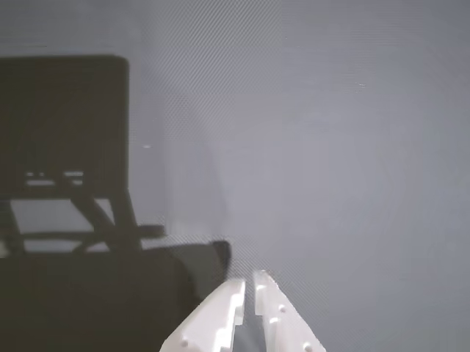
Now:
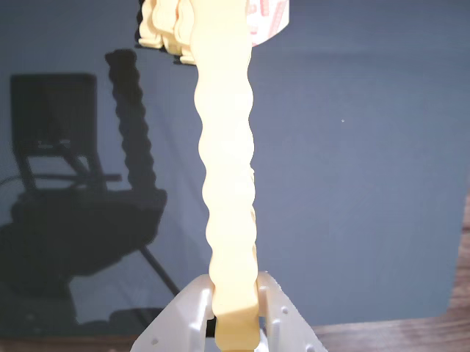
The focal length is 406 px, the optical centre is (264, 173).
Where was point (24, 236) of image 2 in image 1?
out of view
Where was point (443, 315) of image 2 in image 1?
out of view
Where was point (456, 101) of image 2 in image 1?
out of view
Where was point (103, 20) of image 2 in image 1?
out of view
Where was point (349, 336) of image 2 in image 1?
out of view
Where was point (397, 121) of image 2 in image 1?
out of view
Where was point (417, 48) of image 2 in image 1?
out of view
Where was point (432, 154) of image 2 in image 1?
out of view
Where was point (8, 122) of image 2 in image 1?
out of view
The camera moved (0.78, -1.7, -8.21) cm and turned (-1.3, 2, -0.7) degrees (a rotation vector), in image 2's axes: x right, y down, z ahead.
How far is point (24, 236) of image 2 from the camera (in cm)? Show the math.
Same point in image 1: out of view, so can't triangulate
Depth: about 22.1 cm
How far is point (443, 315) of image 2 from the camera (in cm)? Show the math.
Same point in image 1: out of view, so can't triangulate
Depth: about 26.9 cm
